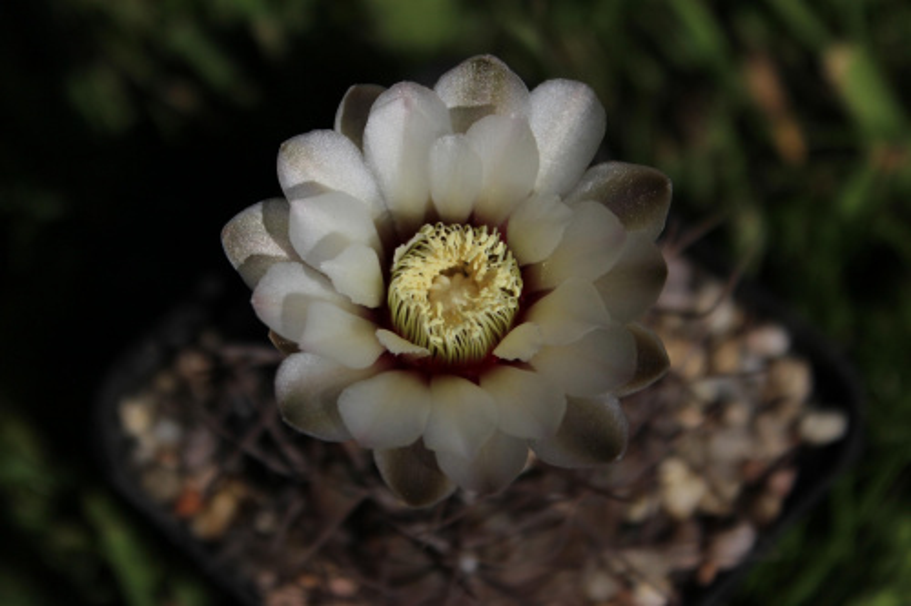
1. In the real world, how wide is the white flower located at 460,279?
Just about 4.3 centimeters.
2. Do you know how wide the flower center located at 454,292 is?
Something like 1.4 centimeters.
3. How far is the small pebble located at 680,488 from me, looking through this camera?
24.9 centimeters, roughly.
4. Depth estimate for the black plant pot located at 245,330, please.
Close to 25.6 centimeters.
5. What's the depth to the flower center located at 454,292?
Close to 19.7 centimeters.
